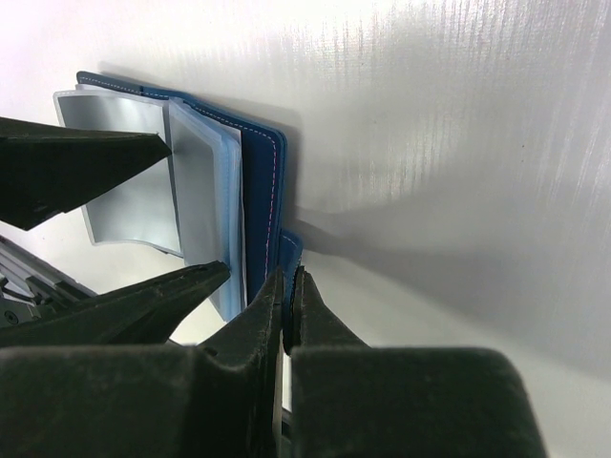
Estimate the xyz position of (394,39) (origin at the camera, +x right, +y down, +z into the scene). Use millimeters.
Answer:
(27, -59, 115)

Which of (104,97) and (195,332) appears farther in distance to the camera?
(195,332)

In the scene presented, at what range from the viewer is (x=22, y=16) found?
249mm

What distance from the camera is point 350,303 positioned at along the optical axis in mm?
171

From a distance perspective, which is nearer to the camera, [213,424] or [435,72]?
[213,424]

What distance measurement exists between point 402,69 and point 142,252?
0.769 ft

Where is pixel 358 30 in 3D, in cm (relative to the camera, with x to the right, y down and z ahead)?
(1.6, -6.5, 12.0)

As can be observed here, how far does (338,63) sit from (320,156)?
0.04m

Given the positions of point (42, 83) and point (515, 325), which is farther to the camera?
point (42, 83)

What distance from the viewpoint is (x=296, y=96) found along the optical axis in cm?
14.4

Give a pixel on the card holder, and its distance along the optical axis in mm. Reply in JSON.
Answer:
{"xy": [261, 181], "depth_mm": 152}

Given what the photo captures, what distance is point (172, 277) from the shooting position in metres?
0.14

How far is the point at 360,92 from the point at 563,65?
58mm

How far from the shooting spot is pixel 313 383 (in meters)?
0.03

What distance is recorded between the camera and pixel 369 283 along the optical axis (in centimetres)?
15.9

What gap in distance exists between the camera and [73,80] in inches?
9.54

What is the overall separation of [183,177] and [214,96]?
41 mm

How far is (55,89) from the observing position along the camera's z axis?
26.1 cm
